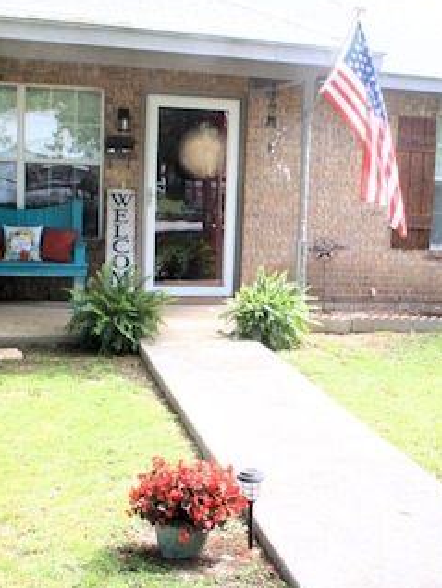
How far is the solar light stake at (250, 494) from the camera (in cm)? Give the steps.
Edge pixels: (241, 468), (253, 547)
Real size: about 34.2 cm
Size in pixels = sqrt((253 - 241)^2 + (547 - 468)^2) = 80 px
Focal length: about 1020 px
Distance = focal length * real size / size in pixels = 1020 * 34.2 / 80 = 436.1 cm
